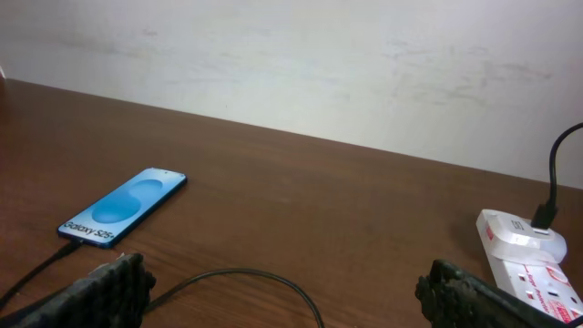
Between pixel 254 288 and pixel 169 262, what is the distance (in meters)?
0.097

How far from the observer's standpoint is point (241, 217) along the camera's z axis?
1.286 feet

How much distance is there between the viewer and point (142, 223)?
1.203 ft

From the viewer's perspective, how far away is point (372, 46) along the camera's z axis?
1.767 ft

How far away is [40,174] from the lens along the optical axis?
0.444m

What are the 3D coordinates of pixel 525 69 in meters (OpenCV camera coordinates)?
(0.392, -0.155, 0.485)

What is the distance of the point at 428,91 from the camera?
1.783 feet

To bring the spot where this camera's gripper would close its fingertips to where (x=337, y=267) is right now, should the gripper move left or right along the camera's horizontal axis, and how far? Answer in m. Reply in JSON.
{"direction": "right", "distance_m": 0.054}

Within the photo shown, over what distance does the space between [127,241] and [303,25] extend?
466 millimetres

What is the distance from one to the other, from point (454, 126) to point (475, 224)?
215mm

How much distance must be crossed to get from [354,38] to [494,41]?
0.226 meters

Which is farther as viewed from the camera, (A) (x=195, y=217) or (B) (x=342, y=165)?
(B) (x=342, y=165)

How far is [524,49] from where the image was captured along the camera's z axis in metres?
0.474

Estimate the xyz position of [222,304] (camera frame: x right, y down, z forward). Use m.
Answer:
(-0.062, 0.133, 0.277)

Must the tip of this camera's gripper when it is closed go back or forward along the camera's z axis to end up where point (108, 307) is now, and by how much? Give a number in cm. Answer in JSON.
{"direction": "back", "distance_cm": 1.8}

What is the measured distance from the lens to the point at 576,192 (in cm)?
52.3

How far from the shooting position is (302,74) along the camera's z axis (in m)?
0.598

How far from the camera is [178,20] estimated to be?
62.6 centimetres

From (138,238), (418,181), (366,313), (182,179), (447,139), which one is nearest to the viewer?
(366,313)

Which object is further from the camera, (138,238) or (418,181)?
(418,181)

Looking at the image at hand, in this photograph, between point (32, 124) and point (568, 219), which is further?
point (32, 124)

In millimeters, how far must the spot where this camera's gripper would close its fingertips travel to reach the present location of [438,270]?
46

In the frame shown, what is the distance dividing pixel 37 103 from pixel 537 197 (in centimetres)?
106.3

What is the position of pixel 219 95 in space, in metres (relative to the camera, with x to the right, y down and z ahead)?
(-0.159, -0.155, 0.674)

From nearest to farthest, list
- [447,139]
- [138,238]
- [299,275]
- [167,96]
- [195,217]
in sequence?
[299,275], [138,238], [195,217], [447,139], [167,96]

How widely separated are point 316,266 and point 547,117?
1.613 ft

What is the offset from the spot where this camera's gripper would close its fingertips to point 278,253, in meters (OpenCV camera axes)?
(-0.012, 0.069, 0.245)
